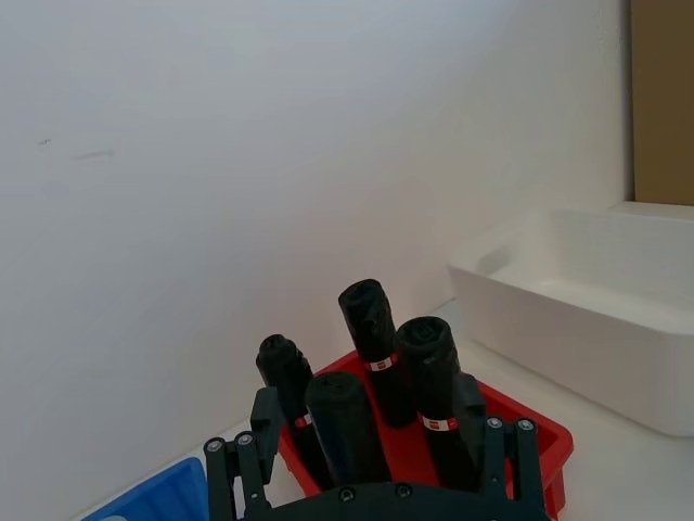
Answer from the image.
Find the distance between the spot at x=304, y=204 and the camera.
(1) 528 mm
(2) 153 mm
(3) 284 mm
1
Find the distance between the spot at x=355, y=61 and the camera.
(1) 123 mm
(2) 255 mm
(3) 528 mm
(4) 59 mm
3
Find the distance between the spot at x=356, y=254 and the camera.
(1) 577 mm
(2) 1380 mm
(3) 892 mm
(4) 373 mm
1
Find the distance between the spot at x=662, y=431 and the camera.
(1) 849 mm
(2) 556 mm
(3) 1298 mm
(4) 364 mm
4
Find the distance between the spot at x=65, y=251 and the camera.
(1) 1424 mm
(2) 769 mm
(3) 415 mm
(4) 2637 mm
3
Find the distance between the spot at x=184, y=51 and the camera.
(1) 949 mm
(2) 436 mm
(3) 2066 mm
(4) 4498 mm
2
